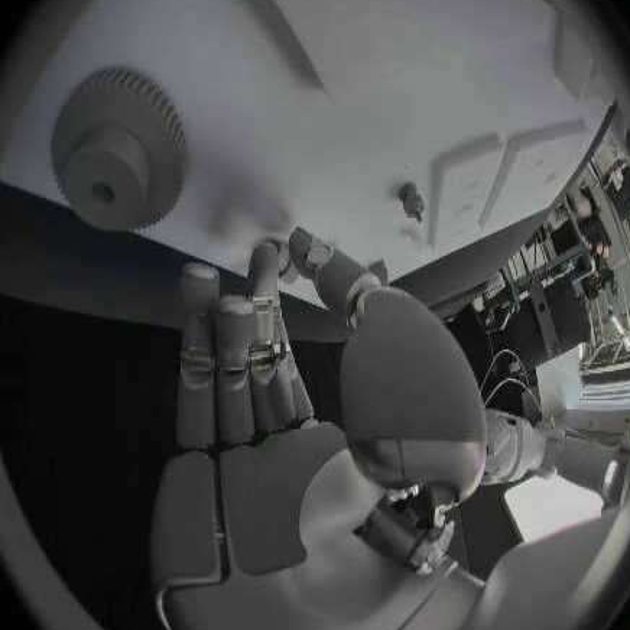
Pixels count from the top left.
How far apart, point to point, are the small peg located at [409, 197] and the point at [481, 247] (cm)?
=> They're about 24.4 cm apart.
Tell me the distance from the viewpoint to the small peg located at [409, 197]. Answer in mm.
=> Depth: 108 mm.
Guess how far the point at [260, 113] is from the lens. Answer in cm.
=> That's 5.9 cm.
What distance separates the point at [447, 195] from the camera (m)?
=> 0.111 m.
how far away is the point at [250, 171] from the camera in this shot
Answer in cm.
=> Its depth is about 8.1 cm.
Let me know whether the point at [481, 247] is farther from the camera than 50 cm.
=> no
